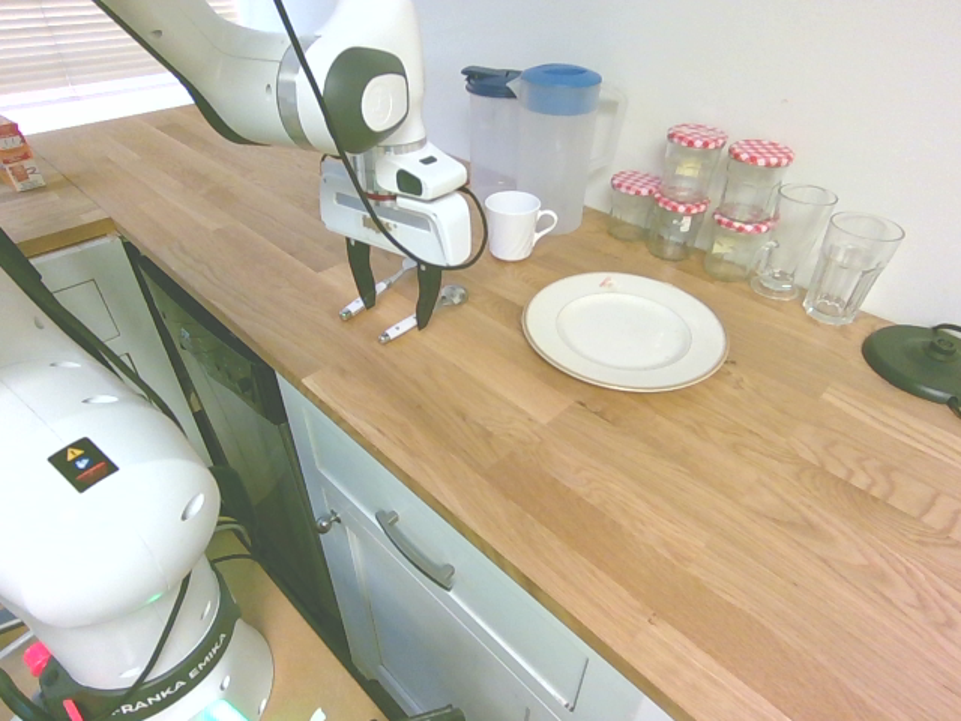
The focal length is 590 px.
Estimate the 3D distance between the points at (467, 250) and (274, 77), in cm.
24.7
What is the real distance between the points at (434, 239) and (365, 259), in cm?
13.1
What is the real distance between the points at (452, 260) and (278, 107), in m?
0.22
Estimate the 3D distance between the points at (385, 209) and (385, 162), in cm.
7.0
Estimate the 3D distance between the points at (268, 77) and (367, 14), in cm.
10.3
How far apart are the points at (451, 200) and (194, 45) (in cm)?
25.5
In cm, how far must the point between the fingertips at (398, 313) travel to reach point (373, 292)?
4.4
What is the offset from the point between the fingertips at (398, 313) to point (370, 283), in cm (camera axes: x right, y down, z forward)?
-3.5, -3.7, -0.4
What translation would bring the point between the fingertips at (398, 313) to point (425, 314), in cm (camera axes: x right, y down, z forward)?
3.8, 0.5, -3.9
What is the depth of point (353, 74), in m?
0.47
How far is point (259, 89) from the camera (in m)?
0.49
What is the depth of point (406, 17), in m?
0.53
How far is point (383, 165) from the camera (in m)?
0.59
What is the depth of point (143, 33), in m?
0.43
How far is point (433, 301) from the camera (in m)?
0.70
